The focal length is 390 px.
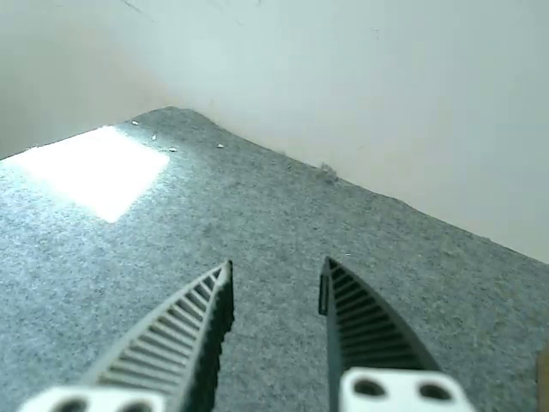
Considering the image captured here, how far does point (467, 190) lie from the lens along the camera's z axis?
17.84 inches

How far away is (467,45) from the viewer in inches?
15.57

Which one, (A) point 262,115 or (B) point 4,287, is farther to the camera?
(A) point 262,115

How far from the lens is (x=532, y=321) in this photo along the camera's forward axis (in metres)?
0.359

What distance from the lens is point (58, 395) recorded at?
72 millimetres

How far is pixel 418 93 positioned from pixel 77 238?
1.257ft

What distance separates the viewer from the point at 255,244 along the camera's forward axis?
0.385 m

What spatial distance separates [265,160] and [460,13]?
0.917 ft

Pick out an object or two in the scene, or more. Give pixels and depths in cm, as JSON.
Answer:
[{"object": "white wall", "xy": [385, 86], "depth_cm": 45.2}]

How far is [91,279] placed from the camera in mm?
313

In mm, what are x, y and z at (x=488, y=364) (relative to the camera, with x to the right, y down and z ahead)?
(171, 125, 309)

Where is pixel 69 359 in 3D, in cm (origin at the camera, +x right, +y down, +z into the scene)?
(-13.4, 10.0, 25.4)

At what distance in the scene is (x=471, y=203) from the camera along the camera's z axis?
1.500ft

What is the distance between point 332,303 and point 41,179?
1.330 ft

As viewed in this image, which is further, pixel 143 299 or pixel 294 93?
pixel 294 93

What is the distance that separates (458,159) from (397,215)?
0.093 metres

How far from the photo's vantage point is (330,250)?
1.297 ft

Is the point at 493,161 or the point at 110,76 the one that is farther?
the point at 110,76
